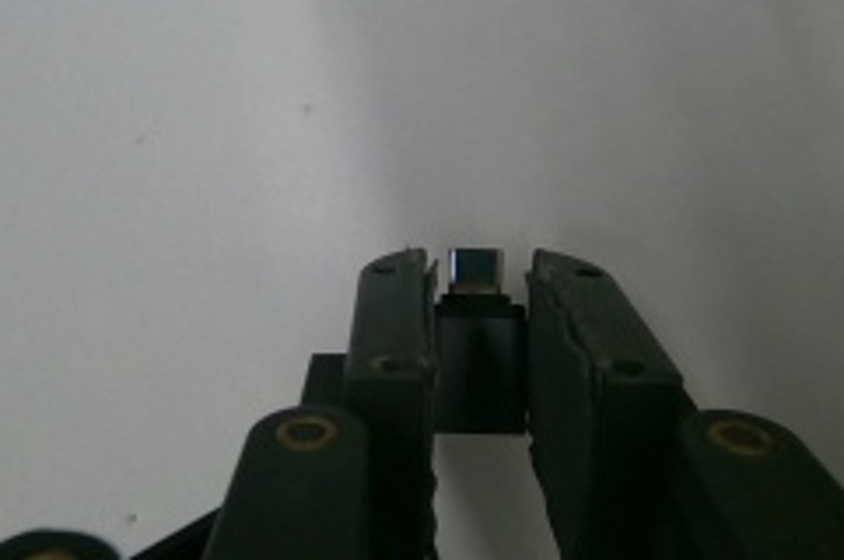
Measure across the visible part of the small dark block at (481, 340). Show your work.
Actual size ~ 2.2 cm
Edges: (481, 250), (481, 432)
Size in pixels = 432 - 250 = 182 px
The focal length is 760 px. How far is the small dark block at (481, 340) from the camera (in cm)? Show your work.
Distance = focal length * actual size / size in pixels = 760 * 2.2 / 182 = 9.2 cm
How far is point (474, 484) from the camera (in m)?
0.122
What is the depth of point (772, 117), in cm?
13.1
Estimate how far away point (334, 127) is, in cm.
13.3
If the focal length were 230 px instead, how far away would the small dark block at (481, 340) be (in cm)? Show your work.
Distance = focal length * actual size / size in pixels = 230 * 2.2 / 182 = 2.8 cm
